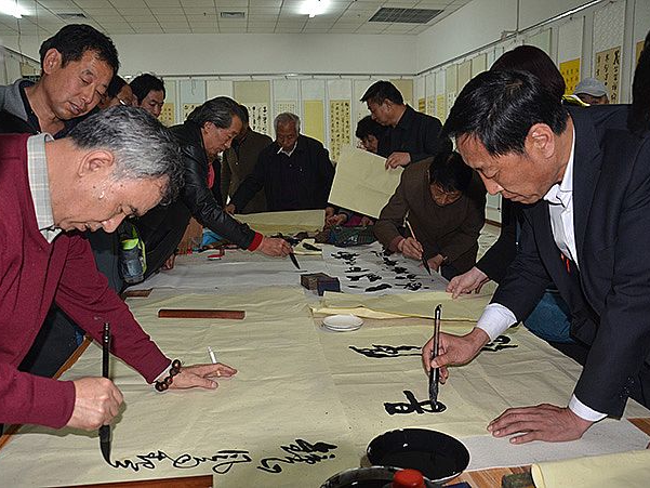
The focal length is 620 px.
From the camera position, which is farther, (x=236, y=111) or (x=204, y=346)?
(x=236, y=111)

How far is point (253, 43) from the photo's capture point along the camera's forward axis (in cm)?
931

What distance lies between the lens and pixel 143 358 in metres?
1.44

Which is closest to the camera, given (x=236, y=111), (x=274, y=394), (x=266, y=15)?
(x=274, y=394)

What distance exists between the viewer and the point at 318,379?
1.45 meters

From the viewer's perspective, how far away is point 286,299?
2163mm

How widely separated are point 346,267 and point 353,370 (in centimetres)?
119

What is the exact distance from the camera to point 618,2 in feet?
15.5

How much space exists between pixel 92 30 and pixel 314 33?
769cm

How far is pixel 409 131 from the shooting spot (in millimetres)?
4051

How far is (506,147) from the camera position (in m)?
1.18

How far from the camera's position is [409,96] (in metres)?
9.90

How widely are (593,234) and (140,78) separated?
3.16m

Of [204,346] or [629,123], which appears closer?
[629,123]

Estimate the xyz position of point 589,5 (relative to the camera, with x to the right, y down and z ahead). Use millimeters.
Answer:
(2172, -1950, 5125)

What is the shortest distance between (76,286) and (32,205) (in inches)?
15.4

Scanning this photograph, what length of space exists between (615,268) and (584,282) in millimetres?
142

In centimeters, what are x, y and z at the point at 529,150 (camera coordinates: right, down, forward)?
(39, -18, 119)

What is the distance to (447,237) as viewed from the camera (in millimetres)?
2949

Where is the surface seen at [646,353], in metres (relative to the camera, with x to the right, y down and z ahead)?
(0.60, 0.21, 1.18)

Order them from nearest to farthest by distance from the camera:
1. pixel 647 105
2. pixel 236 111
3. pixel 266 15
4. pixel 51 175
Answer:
pixel 647 105, pixel 51 175, pixel 236 111, pixel 266 15

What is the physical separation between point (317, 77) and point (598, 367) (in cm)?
879

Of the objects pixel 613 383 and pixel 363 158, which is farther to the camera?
pixel 363 158
